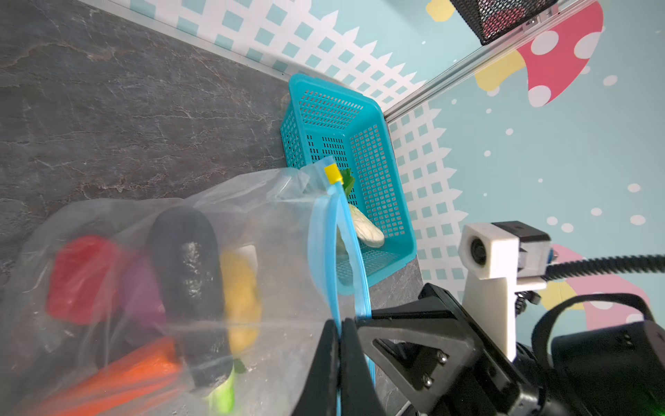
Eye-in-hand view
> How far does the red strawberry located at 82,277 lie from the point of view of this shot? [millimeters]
174 mm.
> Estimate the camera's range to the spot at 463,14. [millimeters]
284 mm.
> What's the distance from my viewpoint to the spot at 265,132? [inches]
17.8 in.
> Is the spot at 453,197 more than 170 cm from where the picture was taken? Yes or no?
No.
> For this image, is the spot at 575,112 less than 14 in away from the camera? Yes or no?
No.
